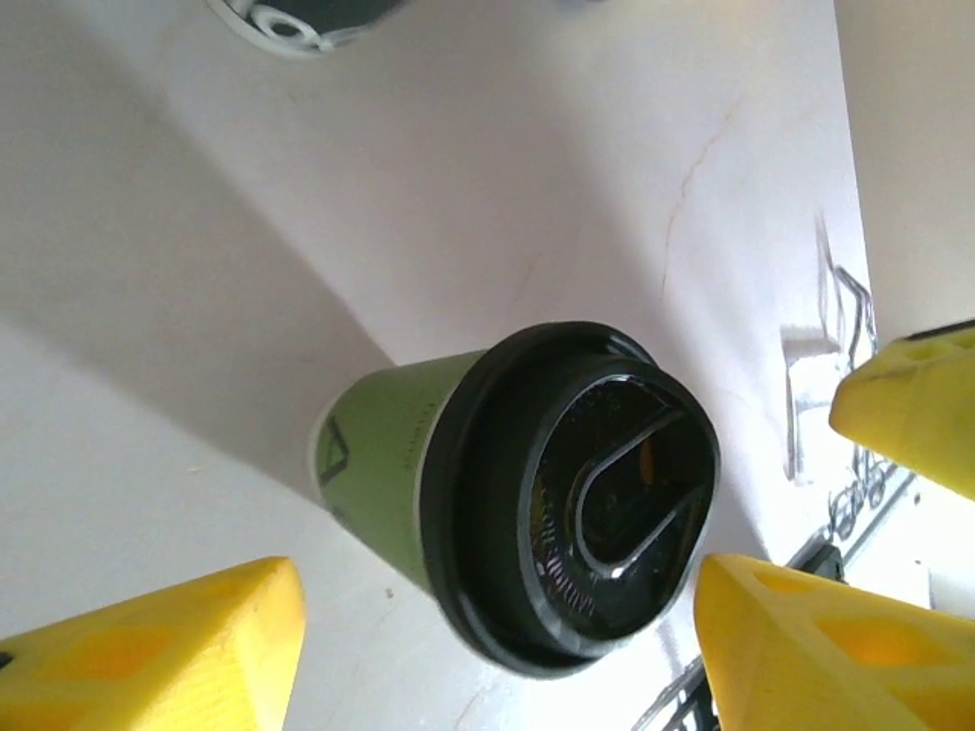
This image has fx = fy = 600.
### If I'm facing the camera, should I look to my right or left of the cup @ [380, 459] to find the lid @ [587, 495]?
left

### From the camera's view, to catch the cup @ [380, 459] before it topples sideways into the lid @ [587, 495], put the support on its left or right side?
right

